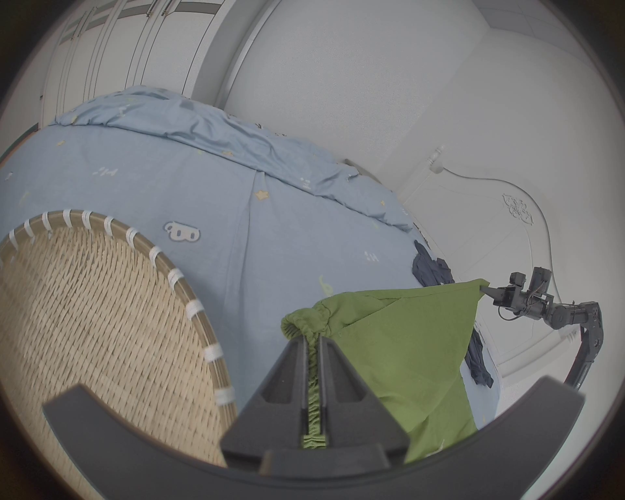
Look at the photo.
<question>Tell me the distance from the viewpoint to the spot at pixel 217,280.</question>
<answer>The depth is 18.3 centimetres.</answer>
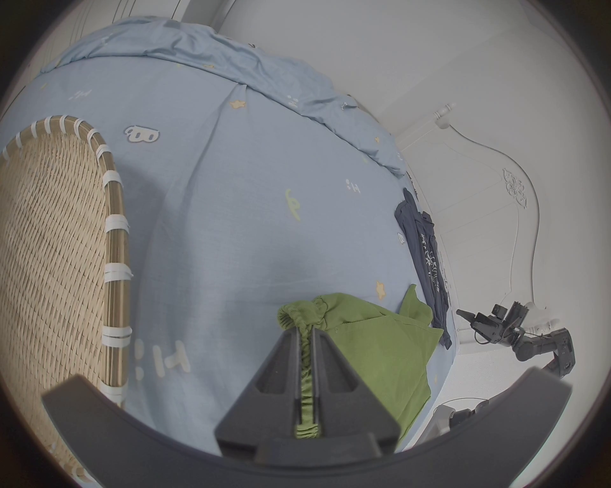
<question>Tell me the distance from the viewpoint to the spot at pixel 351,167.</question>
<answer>The depth is 41.6 centimetres.</answer>
